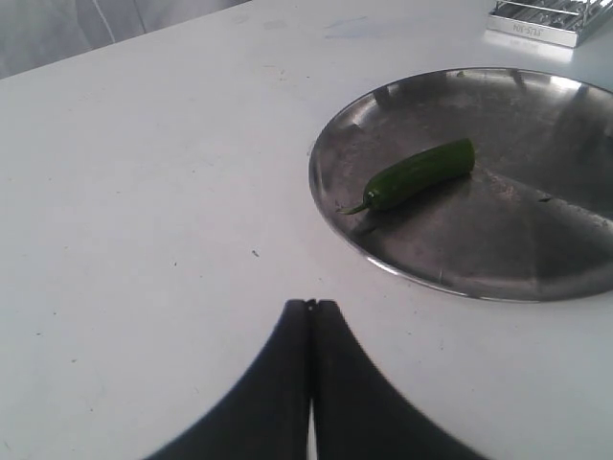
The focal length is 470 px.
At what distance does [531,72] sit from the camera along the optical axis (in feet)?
1.359

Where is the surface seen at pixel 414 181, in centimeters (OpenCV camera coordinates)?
(7.7, -1.9, 33.2)

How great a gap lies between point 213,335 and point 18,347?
0.126 meters

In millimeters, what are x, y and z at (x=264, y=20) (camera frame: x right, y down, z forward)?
(-58, -267, 674)

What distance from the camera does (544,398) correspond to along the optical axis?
0.755 ft

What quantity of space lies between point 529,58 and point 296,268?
343mm

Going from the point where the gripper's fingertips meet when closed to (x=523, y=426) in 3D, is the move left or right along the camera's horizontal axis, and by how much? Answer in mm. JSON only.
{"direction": "right", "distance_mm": 100}

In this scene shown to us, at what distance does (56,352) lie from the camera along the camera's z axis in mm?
292

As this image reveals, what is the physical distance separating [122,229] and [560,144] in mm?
343

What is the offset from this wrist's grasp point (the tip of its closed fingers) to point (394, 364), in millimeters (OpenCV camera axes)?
(46, 52, 134)

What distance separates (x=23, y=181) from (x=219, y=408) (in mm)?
451

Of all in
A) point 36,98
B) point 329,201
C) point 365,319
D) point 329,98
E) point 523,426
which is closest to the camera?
point 523,426

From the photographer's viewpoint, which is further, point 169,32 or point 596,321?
point 169,32

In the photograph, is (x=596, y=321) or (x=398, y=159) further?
(x=398, y=159)

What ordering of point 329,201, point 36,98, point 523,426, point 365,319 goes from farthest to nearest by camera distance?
point 36,98 > point 329,201 > point 365,319 > point 523,426

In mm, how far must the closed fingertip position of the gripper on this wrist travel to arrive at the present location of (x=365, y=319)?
163

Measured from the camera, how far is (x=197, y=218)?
14.41 inches

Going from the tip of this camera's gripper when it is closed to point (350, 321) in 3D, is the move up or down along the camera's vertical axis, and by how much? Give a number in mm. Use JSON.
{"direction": "down", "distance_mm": 34}

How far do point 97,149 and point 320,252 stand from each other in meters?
0.275

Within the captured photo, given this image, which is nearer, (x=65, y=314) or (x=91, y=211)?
(x=65, y=314)

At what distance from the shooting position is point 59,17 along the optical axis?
672mm

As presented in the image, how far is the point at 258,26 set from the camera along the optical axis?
0.662m

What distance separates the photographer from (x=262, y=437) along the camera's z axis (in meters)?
0.064

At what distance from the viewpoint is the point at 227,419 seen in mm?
68

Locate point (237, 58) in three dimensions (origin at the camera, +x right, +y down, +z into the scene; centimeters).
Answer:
(-8.5, -18.5, 58.6)

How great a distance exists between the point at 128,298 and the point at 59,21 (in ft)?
1.761

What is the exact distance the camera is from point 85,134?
495mm
